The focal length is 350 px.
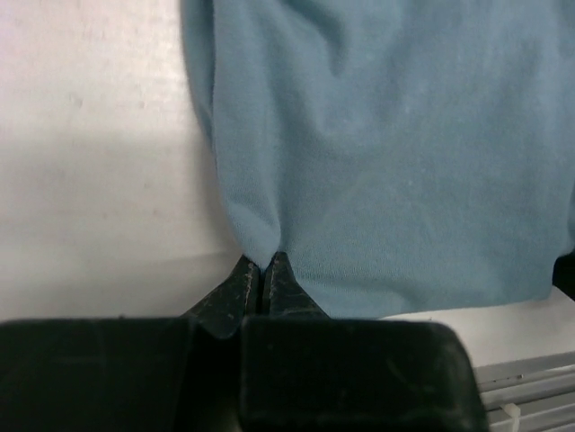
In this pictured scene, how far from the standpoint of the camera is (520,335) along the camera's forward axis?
8.75 inches

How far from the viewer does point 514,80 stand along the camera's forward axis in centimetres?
16.1

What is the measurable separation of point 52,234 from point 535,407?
1.024 ft

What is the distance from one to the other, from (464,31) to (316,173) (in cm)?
8.8

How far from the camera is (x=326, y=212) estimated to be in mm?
149

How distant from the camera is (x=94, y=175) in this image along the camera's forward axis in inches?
4.93

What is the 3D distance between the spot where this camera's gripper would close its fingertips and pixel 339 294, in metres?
0.039

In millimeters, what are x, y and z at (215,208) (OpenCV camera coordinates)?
(-26, -4, 142)

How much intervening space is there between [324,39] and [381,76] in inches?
1.11

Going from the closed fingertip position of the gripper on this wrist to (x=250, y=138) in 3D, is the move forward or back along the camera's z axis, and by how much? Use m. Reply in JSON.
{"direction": "back", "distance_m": 0.018}

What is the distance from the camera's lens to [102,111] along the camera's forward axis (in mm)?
122

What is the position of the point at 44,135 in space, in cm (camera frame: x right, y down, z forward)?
(-8.0, -2.8, 11.8)

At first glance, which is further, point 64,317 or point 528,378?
point 528,378

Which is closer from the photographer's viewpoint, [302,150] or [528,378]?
[302,150]

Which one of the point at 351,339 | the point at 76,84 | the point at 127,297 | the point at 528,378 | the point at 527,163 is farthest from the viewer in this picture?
the point at 528,378

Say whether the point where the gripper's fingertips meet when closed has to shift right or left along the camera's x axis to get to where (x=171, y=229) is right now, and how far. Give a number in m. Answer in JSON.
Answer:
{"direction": "left", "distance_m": 0.038}

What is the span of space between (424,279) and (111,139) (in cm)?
14.9

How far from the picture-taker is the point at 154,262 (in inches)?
5.46

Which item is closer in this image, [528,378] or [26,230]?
[26,230]

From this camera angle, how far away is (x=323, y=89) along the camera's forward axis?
0.447 feet

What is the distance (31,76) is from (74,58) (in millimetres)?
14

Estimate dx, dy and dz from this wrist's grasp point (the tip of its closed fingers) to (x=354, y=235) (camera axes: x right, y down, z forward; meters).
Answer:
(0.038, -0.010, 0.007)

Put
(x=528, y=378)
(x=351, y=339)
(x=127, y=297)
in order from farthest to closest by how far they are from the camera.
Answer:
1. (x=528, y=378)
2. (x=127, y=297)
3. (x=351, y=339)

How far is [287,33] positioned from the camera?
4.99 inches

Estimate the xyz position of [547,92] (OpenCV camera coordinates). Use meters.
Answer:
(0.127, -0.060, 0.166)

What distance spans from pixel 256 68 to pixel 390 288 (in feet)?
0.376

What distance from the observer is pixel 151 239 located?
136 millimetres
